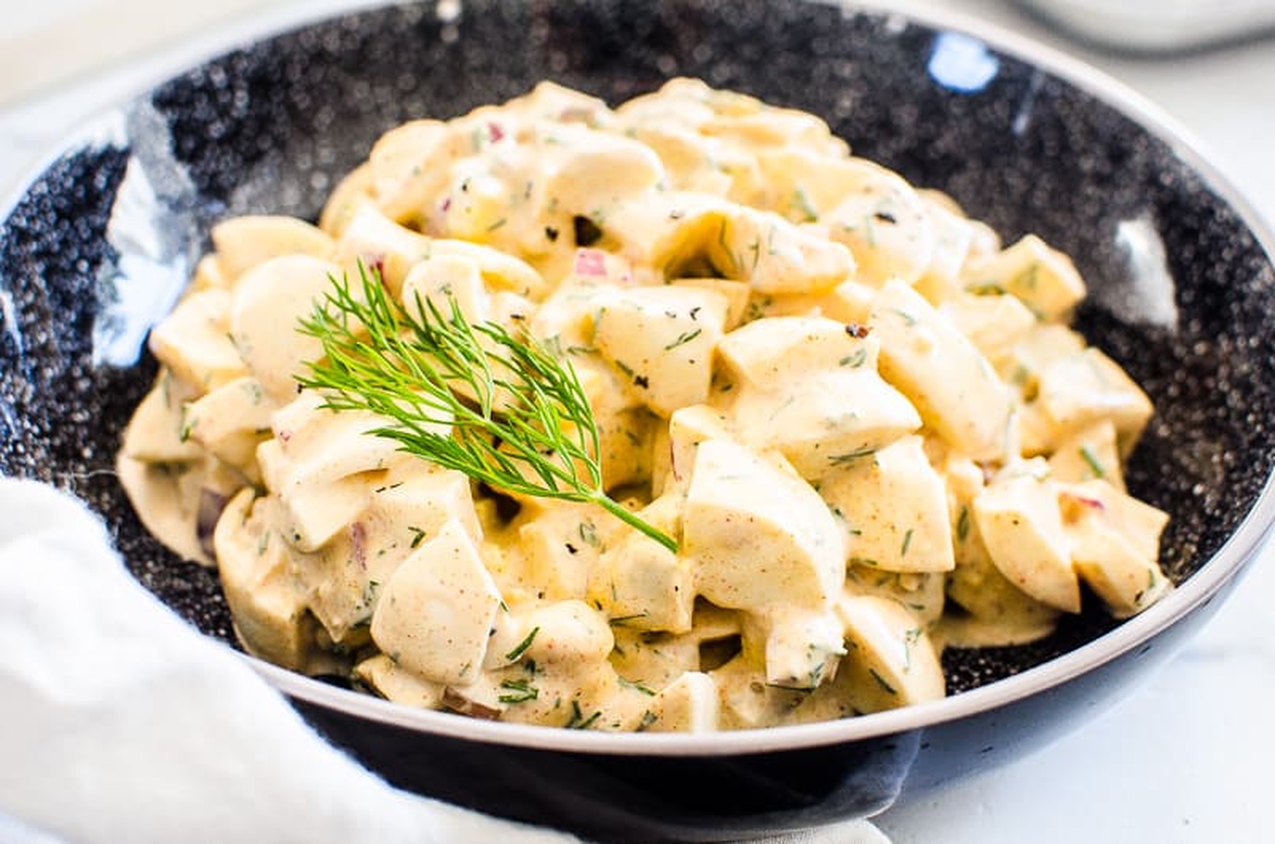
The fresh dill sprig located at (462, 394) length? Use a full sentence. Taking its longest dimension, the fresh dill sprig located at (462, 394) measures about 6.0 cm.
